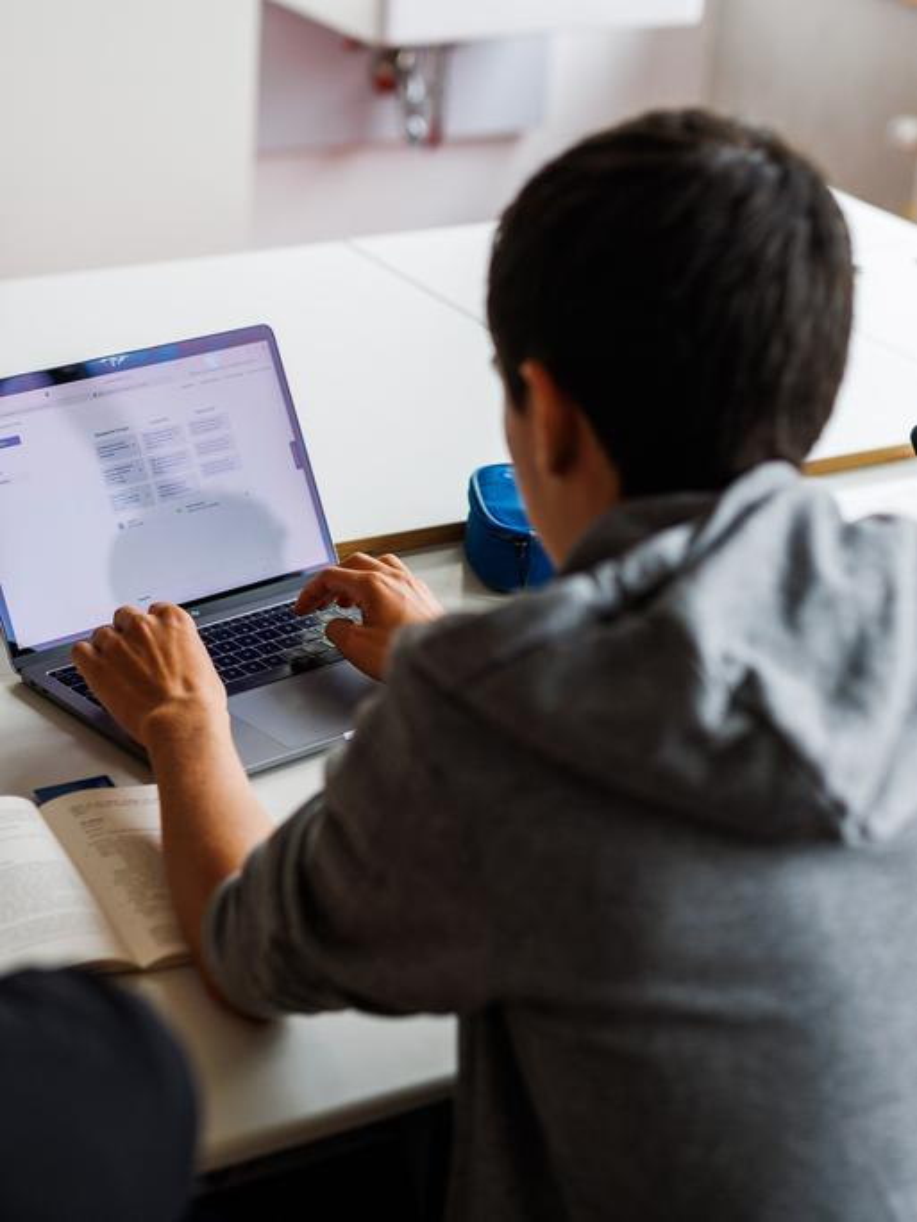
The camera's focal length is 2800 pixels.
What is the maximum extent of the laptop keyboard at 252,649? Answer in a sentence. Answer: I'd put the laptop keyboard at 252,649 at 0.25 metres.
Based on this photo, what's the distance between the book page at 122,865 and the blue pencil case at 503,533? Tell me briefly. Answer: 0.54 metres
